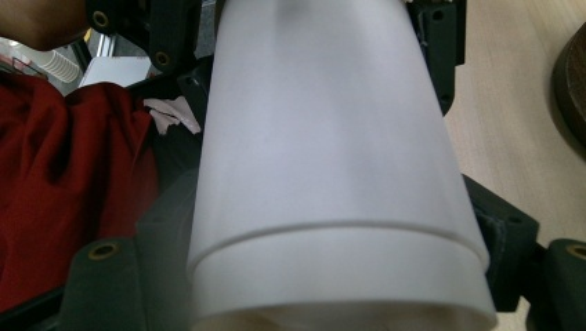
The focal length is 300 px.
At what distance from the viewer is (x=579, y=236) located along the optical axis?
0.417 feet

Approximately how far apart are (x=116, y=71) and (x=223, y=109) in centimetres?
117.1

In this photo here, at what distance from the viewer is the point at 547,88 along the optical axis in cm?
15.1

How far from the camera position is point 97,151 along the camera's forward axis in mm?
242

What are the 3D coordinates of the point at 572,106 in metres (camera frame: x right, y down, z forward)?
(0.128, -0.027, 0.136)

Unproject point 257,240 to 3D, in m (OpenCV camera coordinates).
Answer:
(-0.006, 0.013, 0.051)

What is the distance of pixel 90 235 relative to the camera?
0.680 ft

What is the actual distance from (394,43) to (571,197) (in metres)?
0.125

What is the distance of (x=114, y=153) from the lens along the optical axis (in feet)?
0.838

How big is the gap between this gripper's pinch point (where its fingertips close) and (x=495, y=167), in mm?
95

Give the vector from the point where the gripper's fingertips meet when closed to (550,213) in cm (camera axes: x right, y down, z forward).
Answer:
(10.6, 1.5, 2.0)

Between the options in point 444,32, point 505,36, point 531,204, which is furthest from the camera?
point 505,36

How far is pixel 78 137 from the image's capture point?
9.47 inches

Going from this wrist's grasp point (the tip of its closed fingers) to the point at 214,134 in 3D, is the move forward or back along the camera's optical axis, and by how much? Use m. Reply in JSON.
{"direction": "back", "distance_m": 0.043}

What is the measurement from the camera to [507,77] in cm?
15.8

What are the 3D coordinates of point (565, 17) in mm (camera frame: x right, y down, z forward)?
(147, -80, 161)

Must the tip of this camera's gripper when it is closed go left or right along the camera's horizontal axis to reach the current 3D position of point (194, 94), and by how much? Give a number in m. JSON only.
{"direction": "left", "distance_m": 0.044}

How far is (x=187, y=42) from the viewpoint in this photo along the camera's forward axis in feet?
0.324

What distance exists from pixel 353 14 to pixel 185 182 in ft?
0.196

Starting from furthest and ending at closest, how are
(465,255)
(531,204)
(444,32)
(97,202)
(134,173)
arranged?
(134,173) → (97,202) → (531,204) → (444,32) → (465,255)

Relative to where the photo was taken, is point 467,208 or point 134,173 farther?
point 134,173

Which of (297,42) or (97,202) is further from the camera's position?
(97,202)

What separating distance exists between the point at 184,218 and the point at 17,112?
0.284 metres

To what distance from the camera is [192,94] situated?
0.351ft

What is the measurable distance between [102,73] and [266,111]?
1224mm
